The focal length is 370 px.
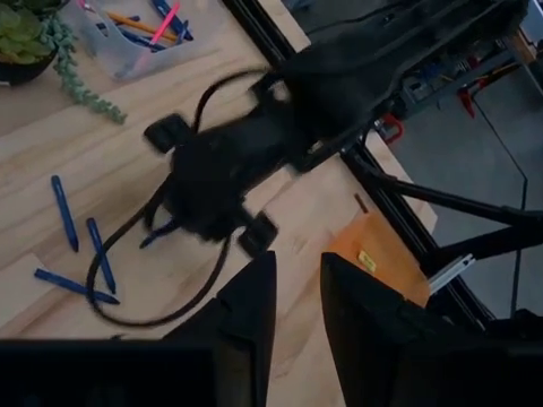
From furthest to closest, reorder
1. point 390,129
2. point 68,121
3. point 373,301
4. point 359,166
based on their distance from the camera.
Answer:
point 390,129 → point 359,166 → point 68,121 → point 373,301

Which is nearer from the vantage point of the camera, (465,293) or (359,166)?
(359,166)

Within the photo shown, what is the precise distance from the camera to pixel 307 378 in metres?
0.513

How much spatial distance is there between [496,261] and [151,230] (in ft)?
11.254

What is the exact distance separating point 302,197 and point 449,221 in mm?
2630

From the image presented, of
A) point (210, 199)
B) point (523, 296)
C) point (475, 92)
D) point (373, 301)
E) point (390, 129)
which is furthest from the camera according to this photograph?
point (475, 92)

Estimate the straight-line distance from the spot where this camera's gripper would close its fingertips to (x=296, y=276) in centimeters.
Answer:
46.8

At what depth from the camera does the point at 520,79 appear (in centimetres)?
567.7

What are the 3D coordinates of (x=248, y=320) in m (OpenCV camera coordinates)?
(-0.004, 0.021, 0.065)

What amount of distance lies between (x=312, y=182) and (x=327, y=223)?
0.079 m

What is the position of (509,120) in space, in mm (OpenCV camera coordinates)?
(3238, -1130, 4977)

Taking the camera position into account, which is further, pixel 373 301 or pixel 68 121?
pixel 68 121

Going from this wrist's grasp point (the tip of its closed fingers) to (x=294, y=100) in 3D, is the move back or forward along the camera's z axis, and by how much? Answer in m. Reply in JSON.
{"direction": "forward", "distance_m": 0.192}

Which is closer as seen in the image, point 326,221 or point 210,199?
point 210,199

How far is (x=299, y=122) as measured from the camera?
12.16 inches

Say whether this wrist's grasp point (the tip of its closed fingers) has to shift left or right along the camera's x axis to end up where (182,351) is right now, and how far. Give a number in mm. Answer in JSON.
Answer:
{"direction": "left", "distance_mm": 18}

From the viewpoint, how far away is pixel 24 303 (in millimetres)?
343

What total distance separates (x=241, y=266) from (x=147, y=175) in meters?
0.176

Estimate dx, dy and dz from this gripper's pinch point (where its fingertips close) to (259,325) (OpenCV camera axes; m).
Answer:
(-0.011, 0.002, -0.043)

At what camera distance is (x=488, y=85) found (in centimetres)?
486.8

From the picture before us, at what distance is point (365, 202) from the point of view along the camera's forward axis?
75.2 cm

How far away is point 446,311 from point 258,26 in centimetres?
73.0

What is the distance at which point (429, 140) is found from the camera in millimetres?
3217

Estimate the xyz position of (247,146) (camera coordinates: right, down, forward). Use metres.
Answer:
(-0.018, -0.042, 0.269)

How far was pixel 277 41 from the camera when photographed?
29.49 inches

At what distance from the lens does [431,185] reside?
9.573ft

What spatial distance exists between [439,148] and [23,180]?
11.213ft
